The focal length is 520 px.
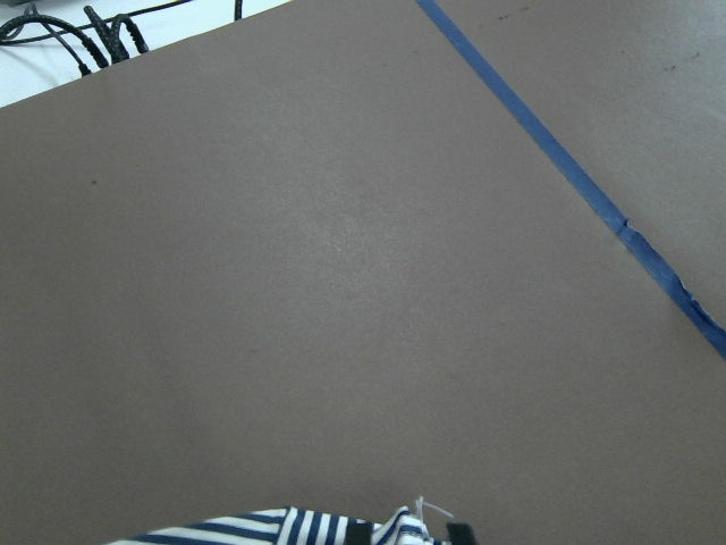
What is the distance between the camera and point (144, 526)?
0.191 m

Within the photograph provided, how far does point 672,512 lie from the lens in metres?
0.190

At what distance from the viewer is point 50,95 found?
29.7 centimetres

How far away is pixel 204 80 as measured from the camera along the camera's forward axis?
0.983 ft

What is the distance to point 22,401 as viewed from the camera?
0.215 metres

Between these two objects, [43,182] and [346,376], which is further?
[43,182]

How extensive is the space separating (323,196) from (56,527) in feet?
0.572

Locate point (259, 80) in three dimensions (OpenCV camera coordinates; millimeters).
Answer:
(-60, -109, 298)

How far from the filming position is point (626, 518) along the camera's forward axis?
18.9 cm

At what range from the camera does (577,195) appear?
0.839 ft

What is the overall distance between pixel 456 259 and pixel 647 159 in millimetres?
115

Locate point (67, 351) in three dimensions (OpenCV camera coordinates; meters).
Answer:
(-0.127, 0.034, 0.224)

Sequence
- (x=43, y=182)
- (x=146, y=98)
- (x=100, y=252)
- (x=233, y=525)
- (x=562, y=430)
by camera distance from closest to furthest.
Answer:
(x=233, y=525)
(x=562, y=430)
(x=100, y=252)
(x=43, y=182)
(x=146, y=98)

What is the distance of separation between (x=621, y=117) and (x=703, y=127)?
42mm

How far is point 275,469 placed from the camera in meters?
0.200

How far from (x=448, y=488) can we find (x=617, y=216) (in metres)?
0.149

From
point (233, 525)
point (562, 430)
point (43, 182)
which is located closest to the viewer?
point (233, 525)

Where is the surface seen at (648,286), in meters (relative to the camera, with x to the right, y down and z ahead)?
(0.125, 0.007, 0.232)

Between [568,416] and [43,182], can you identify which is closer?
[568,416]

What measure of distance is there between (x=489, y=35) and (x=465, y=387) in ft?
0.698

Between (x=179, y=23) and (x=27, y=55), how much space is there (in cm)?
14.2

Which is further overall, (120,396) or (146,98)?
(146,98)

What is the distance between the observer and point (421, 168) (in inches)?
10.47
